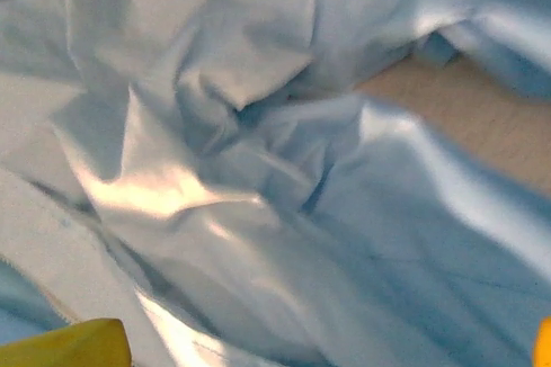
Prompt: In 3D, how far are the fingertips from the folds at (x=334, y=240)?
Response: 14.3 centimetres

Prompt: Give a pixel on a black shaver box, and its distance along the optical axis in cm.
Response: Not in frame

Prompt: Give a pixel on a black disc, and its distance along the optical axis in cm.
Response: Not visible

